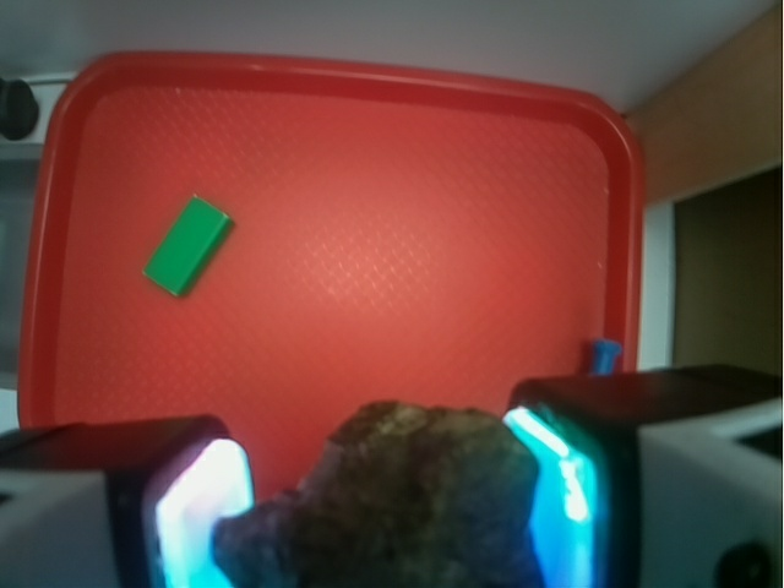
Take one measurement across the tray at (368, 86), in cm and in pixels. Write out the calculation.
Physical size ≈ 41.1 cm
Opposite edges: (29, 259), (639, 306)
Size in pixels = √((639 − 29)² + (306 − 259)²) = 612 px
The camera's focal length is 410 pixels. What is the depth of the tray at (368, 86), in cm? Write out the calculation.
Depth = focal length × physical size ÷ size in pixels = 410 × 41.1 ÷ 612 = 27.5 cm
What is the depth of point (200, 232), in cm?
26.1
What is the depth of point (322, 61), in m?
0.266
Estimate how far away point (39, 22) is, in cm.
22.5
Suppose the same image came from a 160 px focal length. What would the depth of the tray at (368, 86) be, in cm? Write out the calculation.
Depth = focal length × physical size ÷ size in pixels = 160 × 41.1 ÷ 612 = 10.7 cm
